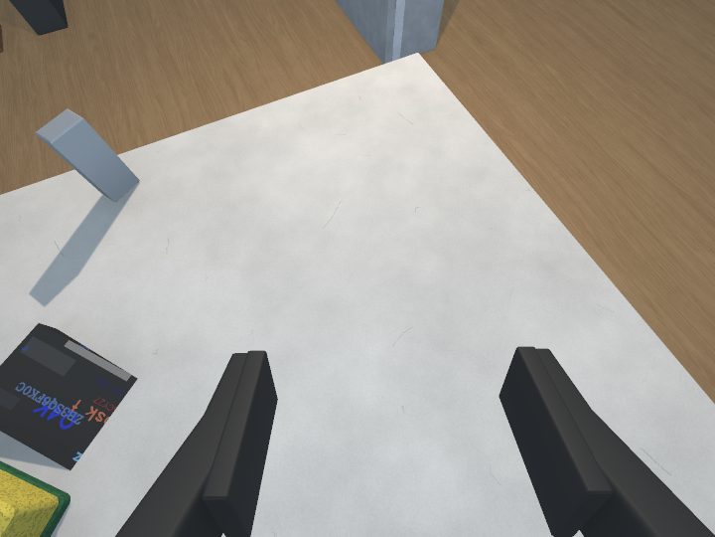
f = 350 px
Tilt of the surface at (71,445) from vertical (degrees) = 78
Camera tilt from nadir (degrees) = 25
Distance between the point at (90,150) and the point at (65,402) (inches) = 5.2
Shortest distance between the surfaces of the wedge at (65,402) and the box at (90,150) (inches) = 3.2
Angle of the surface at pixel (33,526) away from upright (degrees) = 0
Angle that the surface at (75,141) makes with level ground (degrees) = 90
